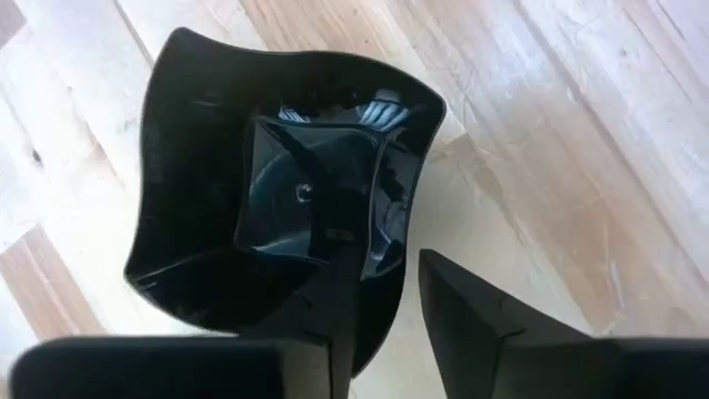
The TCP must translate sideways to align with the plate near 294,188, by 31 millimeters left.
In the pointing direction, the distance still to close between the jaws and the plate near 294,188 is 14 millimeters.
